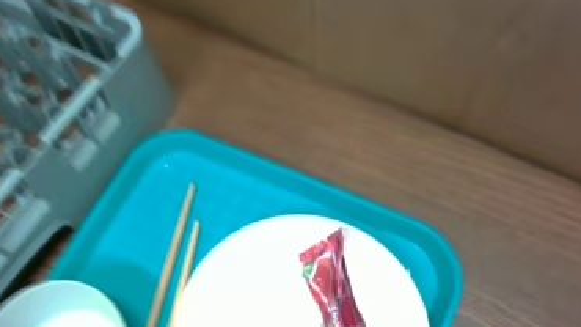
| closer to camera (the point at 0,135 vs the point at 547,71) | point at 547,71 |
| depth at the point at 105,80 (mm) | 399 |
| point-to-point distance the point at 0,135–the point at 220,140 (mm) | 220 |
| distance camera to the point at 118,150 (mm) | 444 |
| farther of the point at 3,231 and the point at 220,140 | point at 220,140 |
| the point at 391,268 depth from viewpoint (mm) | 396 |
